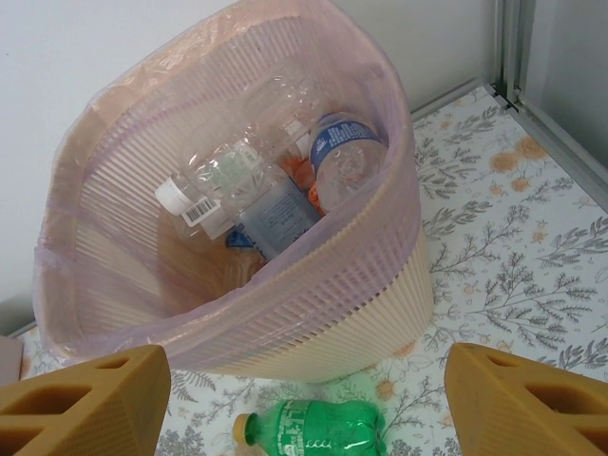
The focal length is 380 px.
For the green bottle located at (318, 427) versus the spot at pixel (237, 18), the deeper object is the green bottle located at (318, 427).
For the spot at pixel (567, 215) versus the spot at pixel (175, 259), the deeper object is the spot at pixel (567, 215).
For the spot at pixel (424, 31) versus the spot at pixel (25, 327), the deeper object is the spot at pixel (25, 327).
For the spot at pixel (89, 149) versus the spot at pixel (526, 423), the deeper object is the spot at pixel (89, 149).
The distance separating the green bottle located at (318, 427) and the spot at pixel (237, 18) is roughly 36.9 cm.
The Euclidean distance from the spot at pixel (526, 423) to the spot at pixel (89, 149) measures 33.8 cm.
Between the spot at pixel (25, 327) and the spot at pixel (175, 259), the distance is 56.5 cm.
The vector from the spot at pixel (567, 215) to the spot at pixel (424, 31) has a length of 29.5 cm.
